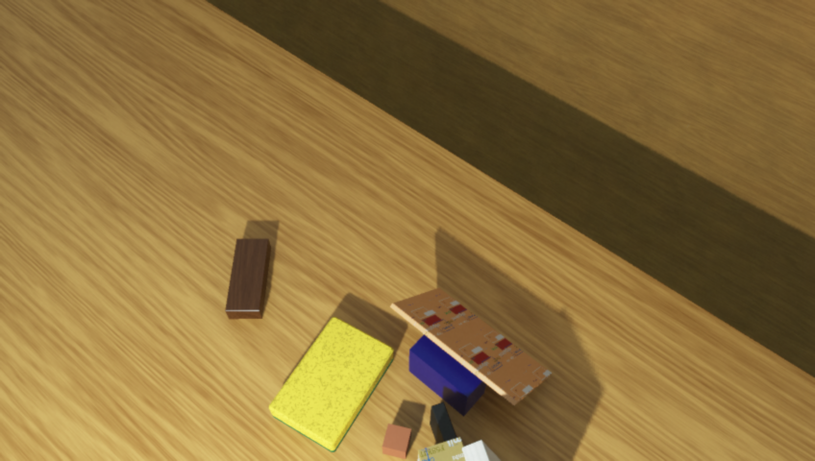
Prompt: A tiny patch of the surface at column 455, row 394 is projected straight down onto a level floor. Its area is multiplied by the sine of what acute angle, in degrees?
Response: 1 deg

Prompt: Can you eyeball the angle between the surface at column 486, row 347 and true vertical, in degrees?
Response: 47 deg

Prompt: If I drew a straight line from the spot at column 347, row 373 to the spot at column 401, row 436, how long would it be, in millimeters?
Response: 82 millimetres

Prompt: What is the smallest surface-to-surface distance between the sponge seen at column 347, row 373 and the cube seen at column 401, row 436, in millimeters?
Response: 33 millimetres

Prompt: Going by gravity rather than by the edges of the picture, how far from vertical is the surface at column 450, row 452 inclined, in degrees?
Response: 90 deg

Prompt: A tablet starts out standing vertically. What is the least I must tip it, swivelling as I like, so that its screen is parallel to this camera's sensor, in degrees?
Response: 56 deg

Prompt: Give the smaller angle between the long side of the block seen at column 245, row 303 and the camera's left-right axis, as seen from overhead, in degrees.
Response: 90 deg

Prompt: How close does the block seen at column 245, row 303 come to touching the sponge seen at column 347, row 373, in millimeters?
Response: 72 millimetres

